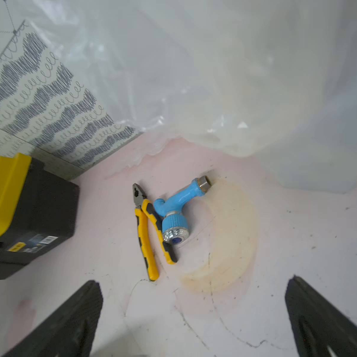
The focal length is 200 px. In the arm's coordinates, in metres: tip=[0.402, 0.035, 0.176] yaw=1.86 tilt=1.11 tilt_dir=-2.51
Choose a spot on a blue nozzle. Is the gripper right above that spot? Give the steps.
Blue nozzle: pixel (174, 212)
Where the gripper would land: (279, 299)
Offset right in the picture ≈ -0.120 m
Offset up in the picture ≈ 0.105 m
Picture right, in the arm's axes = (cos(yaw), sin(yaw)) = (cos(1.86), sin(1.86)) = (-0.285, 0.958)
Picture up, in the arm's axes = (-sin(yaw), cos(yaw)) = (-0.958, -0.285)
Move = offset right × picture right + offset up × picture up = -0.120 × (-0.285, 0.958) + 0.105 × (-0.958, -0.285) = (-0.066, -0.145) m
Target = tip + move = (0.402, 0.035) + (-0.066, -0.145) = (0.336, -0.110) m
Length of the move = √((-0.066)² + (-0.145)²) = 0.159 m
Lined up (within 0.02 m)? 0.159 ≥ 0.02, so no
